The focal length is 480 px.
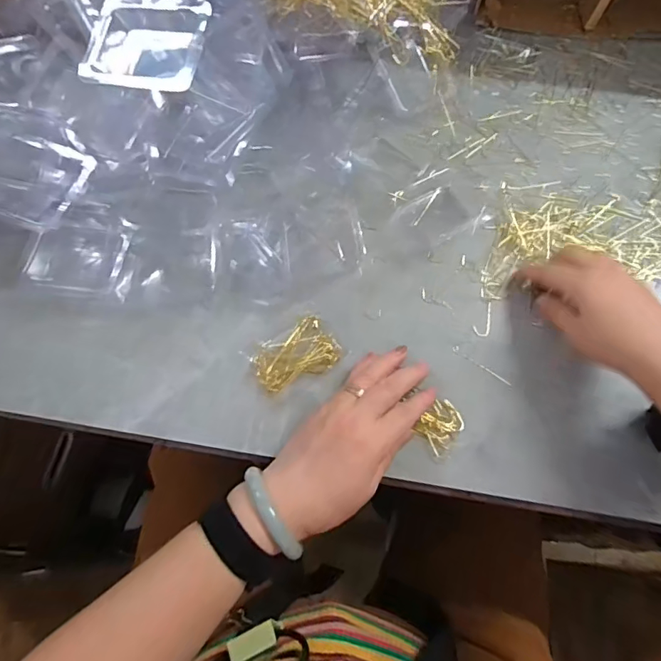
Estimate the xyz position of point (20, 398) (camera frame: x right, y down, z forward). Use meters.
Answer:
(-0.251, 0.052, 0.415)

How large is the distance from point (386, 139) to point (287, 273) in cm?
19.4

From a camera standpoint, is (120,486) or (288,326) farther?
(120,486)

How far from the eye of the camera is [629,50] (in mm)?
548

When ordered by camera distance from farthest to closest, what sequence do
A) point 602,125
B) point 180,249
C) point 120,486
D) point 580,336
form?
point 120,486 → point 602,125 → point 180,249 → point 580,336

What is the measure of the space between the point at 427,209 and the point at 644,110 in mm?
302

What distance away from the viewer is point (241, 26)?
0.405 metres

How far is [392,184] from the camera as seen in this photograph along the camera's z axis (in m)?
0.477

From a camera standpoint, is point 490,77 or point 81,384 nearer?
point 81,384

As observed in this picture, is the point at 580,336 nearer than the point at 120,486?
Yes

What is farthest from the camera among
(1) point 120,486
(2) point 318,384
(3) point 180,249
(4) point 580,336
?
(1) point 120,486

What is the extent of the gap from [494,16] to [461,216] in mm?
324

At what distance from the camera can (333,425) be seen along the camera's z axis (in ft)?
1.167

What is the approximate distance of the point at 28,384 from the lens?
1.381 feet

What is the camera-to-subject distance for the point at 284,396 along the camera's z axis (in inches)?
16.10

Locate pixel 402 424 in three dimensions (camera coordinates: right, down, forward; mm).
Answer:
(55, 68, 369)

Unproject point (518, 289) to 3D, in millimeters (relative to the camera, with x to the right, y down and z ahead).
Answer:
(174, -39, 434)

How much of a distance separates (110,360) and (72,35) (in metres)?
0.269

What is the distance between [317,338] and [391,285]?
0.286ft

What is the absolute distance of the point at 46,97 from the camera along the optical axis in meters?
0.407

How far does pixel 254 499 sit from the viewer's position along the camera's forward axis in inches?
13.61

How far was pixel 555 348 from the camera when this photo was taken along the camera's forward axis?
1.357ft

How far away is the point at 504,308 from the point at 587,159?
0.718ft
